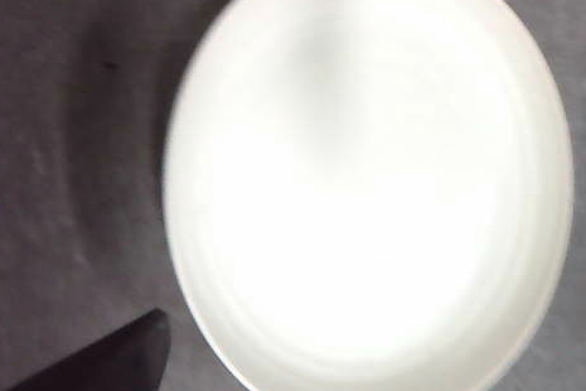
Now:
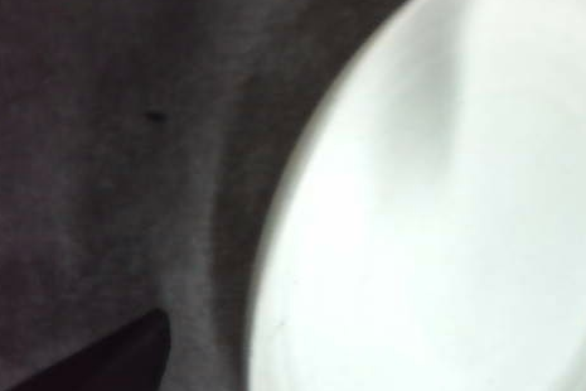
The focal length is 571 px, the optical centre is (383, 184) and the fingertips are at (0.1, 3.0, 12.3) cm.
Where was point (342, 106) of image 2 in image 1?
[241, 47]
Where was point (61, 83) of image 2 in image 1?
[53, 44]
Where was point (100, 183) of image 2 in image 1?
[76, 105]
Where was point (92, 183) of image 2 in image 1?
[72, 105]
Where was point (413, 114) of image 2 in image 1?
[309, 70]
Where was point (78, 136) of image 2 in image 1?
[63, 75]
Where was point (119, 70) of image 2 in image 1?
[87, 37]
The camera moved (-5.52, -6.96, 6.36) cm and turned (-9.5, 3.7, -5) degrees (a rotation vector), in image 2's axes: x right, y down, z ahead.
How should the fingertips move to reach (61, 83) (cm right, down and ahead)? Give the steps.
In image 1: (53, 44)
Lens distortion: small
Corrected for the turn = (53, 44) rotated by (9.5, -3.7, 5) degrees = (-2, -104)
Shift in y = -104 - 83 = -187 px
Pixels from centre = -104 - 184 = -288 px
Depth = (focal length × move down - pixels from centre × move ahead) / shift = (571 × (-6.96) - (-288) × 6.36) / (-187) = (-3974.16 - (-1831.68)) / (-187) = -2142.48 / (-187) = 11.5 cm
Right of the camera = (x - centre x) × depth / focal length = (61 - 383) × 11.5 / 571 = -6.5 cm
Down from the camera = (y - centre y) × depth / focal length = (83 - 184) × 11.5 / 571 = -2.0 cm
Offset = (right, down, depth) - fingertips = (-6.5, -2.0, 11.5) - (0.1, 3.0, 12.3) = (-6.6, -5.0, -0.8) cm
Is that point where the fingertips would close? no
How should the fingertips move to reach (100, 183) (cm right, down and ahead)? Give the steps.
In image 1: (76, 105)
Lens distortion: small
Corrected for the turn = (76, 105) rotated by (9.5, -3.7, 5) degrees = (25, -31)
Shift in y = -31 - 183 = -214 px
Pixels from centre = -31 - 184 = -215 px
Depth = (focal length × move down - pixels from centre × move ahead) / shift = (571 × (-6.96) - (-215) × 6.36) / (-214) = (-3974.16 - (-1367.4)) / (-214) = -2606.76 / (-214) = 12.2 cm
Right of the camera = (x - centre x) × depth / focal length = (100 - 383) × 12.2 / 571 = -6.0 cm
Down from the camera = (y - centre y) × depth / focal length = (183 - 184) × 12.2 / 571 = 0.0 cm
Offset = (right, down, depth) - fingertips = (-6.0, 0.0, 12.2) - (0.1, 3.0, 12.3) = (-6.1, -3.0, -0.1) cm
Is that point where the fingertips would close? no
